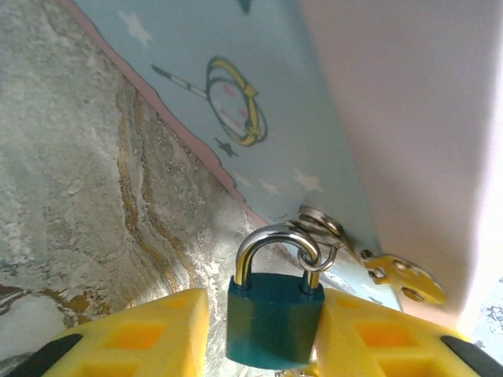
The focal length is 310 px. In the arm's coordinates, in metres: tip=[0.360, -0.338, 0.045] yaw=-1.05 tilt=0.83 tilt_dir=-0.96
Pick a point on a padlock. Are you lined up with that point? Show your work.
Padlock: pixel (273, 322)
Going straight down, the gripper lands at: (259, 304)
Gap right in the image ≈ -0.005 m, ignoring height (the point only appears right of the landing spot because of the viewpoint)
Gap up in the image ≈ 0.004 m
Image right, in the arm's axes = (cos(yaw), sin(yaw)) = (cos(-1.05), sin(-1.05)) = (0.498, -0.867)
Image up, in the arm's axes = (-sin(yaw), cos(yaw)) = (0.867, 0.498)
Move = gap right × image right + gap up × image up = -0.005 × (0.498, -0.867) + 0.004 × (0.867, 0.498) = (0.001, 0.006) m
Goal = tip + move = (0.360, -0.338) + (0.001, 0.006) = (0.361, -0.332) m
Length of the move = √(0.001² + 0.006²) = 0.006 m
Lined up (within 0.02 m)? 0.006 < 0.02, so yes
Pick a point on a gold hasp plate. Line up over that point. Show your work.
Gold hasp plate: pixel (405, 279)
Going straight down, the gripper lands at: (259, 304)
Gap right in the image ≈ 0.015 m
Gap up in the image ≈ 0.019 m
Image right, in the arm's axes = (cos(yaw), sin(yaw)) = (cos(-1.05), sin(-1.05)) = (0.498, -0.867)
Image up, in the arm's axes = (-sin(yaw), cos(yaw)) = (0.867, 0.498)
Move = gap right × image right + gap up × image up = 0.015 × (0.498, -0.867) + 0.019 × (0.867, 0.498) = (0.024, -0.004) m
Goal = tip + move = (0.360, -0.338) + (0.024, -0.004) = (0.384, -0.342) m
Length of the move = √(0.024² + (-0.004)²) = 0.024 m
Lined up before moving (within 0.02 m)? 0.024 ≥ 0.02, so no
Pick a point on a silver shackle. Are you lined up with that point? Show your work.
Silver shackle: pixel (263, 239)
Going straight down, the gripper lands at: (259, 304)
Gap right in the image ≈ -0.001 m
Gap up in the image ≈ 0.025 m
Image right, in the arm's axes = (cos(yaw), sin(yaw)) = (cos(-1.05), sin(-1.05)) = (0.498, -0.867)
Image up, in the arm's axes = (-sin(yaw), cos(yaw)) = (0.867, 0.498)
Move = gap right × image right + gap up × image up = -0.001 × (0.498, -0.867) + 0.025 × (0.867, 0.498) = (0.021, 0.013) m
Goal = tip + move = (0.360, -0.338) + (0.021, 0.013) = (0.381, -0.325) m
Length of the move = √(0.021² + 0.013²) = 0.025 m
Lined up (within 0.02 m)? 0.025 ≥ 0.02, so no
